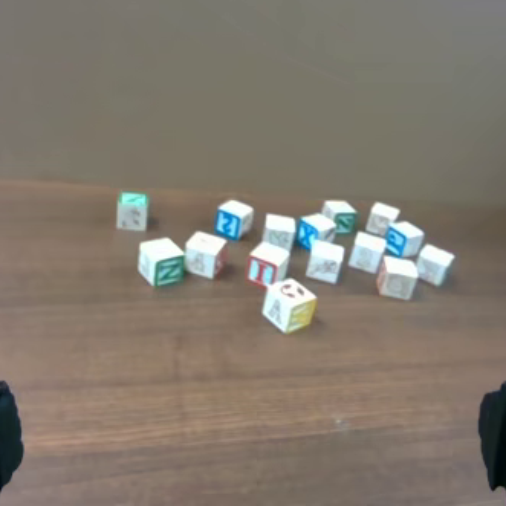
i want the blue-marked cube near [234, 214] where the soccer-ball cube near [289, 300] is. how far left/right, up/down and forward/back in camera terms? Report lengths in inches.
right 2.0 in, down 2.9 in, back 5.0 in
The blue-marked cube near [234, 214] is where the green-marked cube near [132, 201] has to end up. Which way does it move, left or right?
right
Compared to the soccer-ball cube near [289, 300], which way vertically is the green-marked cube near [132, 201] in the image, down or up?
up
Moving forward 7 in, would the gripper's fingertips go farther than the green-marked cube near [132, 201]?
no
